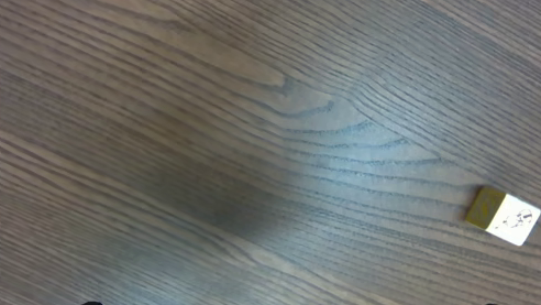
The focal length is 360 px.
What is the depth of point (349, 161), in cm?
26.9
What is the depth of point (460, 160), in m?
0.27
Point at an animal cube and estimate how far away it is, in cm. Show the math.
Location: (500, 214)
Opposite edges: (494, 233), (513, 196)
Span in pixels = sqrt((513 - 494)^2 + (233 - 196)^2) = 42 px
Real span: about 2.9 cm
Distance from the camera = focal length * real span / span in pixels = 360 * 2.9 / 42 = 24.9 cm
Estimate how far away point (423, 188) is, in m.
0.28
